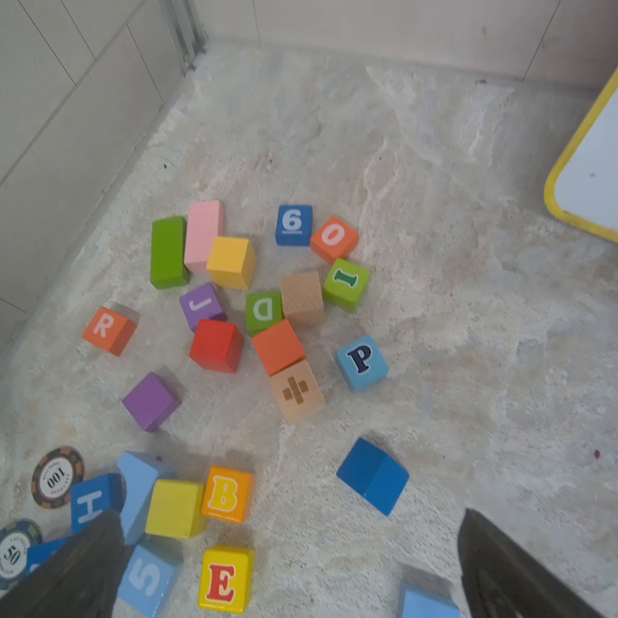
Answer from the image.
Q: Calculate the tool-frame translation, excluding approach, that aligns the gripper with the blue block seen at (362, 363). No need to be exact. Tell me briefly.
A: Move 5 centimetres right and 4 centimetres down.
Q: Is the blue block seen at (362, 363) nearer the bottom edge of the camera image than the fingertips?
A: No.
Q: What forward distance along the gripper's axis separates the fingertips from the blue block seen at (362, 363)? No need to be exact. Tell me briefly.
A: Around 14 centimetres to go.
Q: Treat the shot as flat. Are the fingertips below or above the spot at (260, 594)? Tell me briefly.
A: The fingertips appear above the spot at (260, 594) in the shot.
